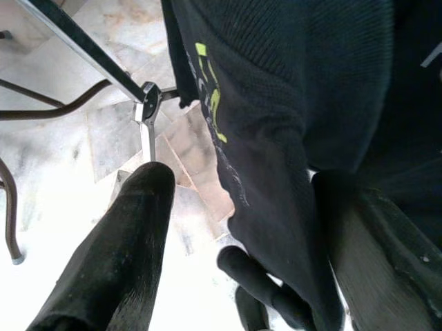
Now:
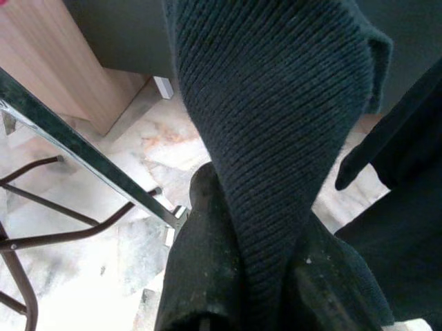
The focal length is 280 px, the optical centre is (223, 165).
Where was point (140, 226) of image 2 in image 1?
[110, 112]
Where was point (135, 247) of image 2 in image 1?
[107, 132]
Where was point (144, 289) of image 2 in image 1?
[119, 171]
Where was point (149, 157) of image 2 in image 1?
[114, 38]
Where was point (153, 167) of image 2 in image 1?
[120, 50]
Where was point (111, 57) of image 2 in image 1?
out of view
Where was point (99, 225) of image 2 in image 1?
[65, 106]
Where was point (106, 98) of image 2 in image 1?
out of view
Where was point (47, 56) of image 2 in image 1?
out of view
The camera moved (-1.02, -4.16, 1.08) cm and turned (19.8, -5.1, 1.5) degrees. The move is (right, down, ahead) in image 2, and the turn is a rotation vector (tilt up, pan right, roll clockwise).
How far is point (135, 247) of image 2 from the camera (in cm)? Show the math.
In image 1: (107, 132)
Lens distortion: small
Corrected for the turn = (107, 132) rotated by (-19.8, 5.1, -1.5) degrees = (134, 232)
Disparity in y = 232 - 247 = -15 px
Pixels from centre = 232 - 165 = 67 px
Depth = (focal length * move down - pixels from centre * move ahead) / disparity = (280 * (-4.16) - 67 * 1.08) / (-15) = (-1164.8 - 72.36) / (-15) = -1237.16 / (-15) = 82.5 cm
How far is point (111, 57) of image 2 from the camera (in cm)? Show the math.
In image 1: out of view, so can't triangulate
Depth by eye: about 91.9 cm
